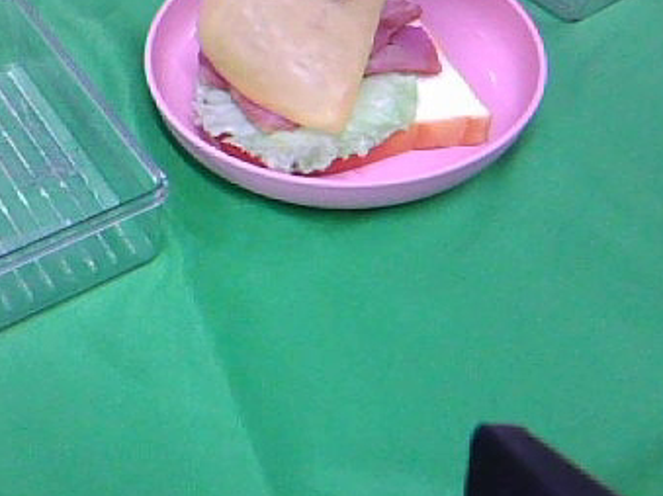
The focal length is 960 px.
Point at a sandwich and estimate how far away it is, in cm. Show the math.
Pixel: (319, 81)
Opposite edges: (198, 33), (489, 111)
Apparent span = √((489 − 198)² + (111 − 33)²) = 301 px
True span ≈ 15.3 cm
Distance from the camera = focal length × true span ÷ apparent span = 960 × 15.3 ÷ 301 = 48.8 cm
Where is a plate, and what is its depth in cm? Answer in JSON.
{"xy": [484, 28], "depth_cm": 54.1}
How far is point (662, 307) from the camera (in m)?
0.435
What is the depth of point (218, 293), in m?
0.447
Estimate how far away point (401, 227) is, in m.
0.470
